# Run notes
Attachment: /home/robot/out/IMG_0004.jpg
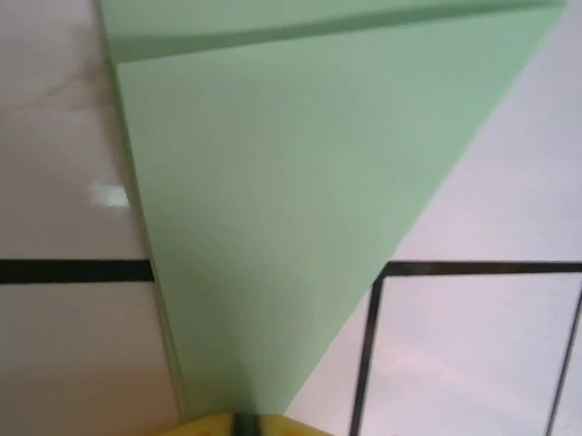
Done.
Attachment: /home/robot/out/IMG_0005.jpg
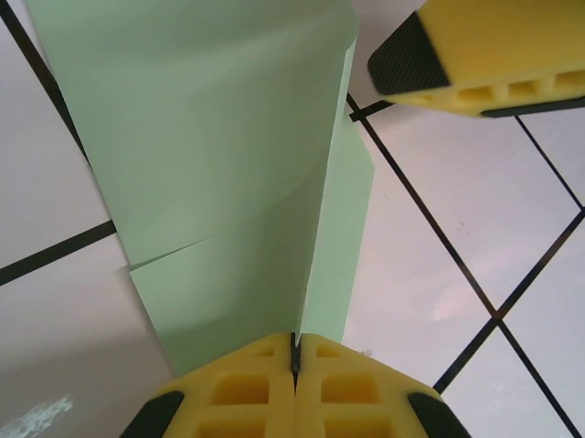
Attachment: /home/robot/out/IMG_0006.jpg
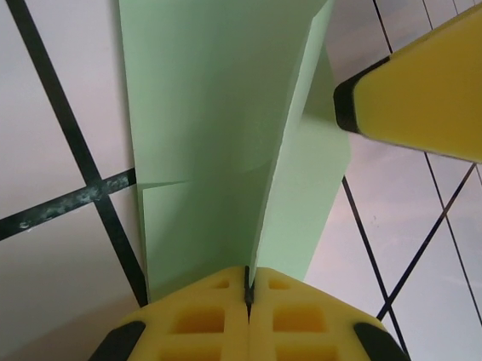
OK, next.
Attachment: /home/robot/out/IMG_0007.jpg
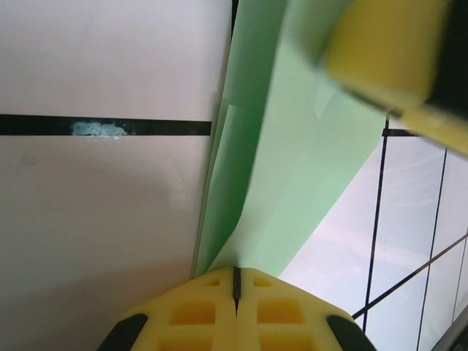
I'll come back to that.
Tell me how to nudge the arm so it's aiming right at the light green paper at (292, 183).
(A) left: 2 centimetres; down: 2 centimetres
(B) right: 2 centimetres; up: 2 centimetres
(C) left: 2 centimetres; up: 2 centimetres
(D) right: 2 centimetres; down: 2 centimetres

B

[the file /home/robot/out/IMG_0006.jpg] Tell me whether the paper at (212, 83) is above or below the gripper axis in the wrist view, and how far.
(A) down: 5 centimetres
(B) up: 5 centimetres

B

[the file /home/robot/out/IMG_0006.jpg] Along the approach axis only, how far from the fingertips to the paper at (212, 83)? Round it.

4 centimetres

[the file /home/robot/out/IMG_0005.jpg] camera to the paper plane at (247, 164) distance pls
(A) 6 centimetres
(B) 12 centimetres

B

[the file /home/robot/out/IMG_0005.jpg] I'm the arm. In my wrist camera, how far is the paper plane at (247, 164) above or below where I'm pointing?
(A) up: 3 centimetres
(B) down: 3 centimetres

A

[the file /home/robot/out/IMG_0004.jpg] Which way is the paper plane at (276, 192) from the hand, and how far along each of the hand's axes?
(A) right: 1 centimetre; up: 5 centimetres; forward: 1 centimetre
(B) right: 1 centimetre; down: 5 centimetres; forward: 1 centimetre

A

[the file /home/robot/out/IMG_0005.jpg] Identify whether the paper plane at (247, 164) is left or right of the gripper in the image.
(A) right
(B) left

B

